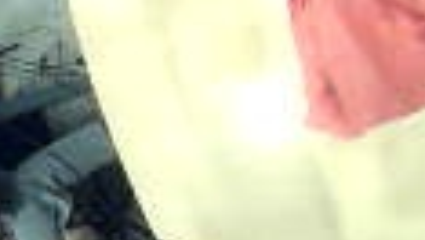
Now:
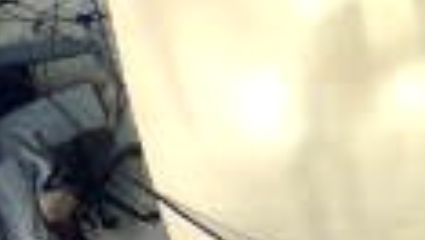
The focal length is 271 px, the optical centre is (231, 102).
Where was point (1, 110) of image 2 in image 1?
[20, 155]
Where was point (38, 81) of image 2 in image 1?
[52, 122]
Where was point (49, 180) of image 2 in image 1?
[70, 218]
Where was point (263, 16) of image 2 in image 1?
[225, 103]
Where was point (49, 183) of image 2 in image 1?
[71, 221]
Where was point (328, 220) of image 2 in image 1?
out of view
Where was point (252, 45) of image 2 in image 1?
[219, 128]
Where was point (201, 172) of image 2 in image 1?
[194, 229]
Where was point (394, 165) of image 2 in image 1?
[358, 223]
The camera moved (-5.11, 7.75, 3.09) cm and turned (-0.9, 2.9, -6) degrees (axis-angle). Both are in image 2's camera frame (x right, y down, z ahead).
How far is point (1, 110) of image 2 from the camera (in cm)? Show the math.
Same point in image 1: (20, 155)
Lens distortion: too large to triangulate
Depth ≈ 124.7 cm
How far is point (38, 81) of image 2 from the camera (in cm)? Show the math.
Same point in image 1: (52, 122)
Lens distortion: too large to triangulate
Depth ≈ 147.9 cm
